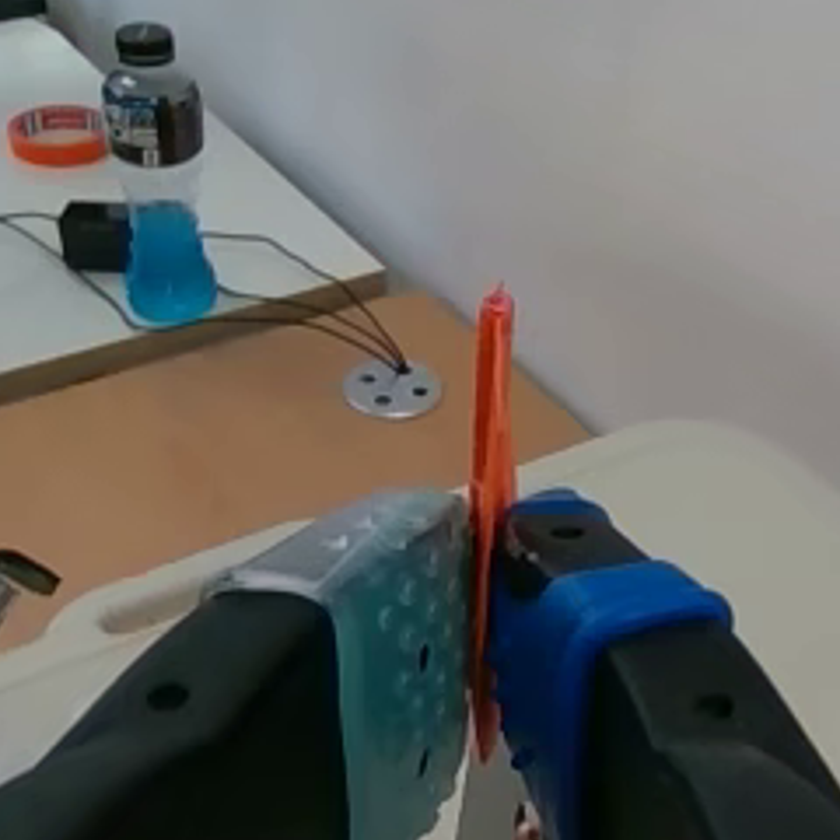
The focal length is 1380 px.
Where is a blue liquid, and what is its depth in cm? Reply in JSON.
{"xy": [169, 278], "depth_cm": 106.8}
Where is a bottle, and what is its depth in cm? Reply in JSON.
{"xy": [155, 117], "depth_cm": 96.8}
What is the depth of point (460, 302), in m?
1.131
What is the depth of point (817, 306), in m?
0.803
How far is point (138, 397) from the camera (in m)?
1.014
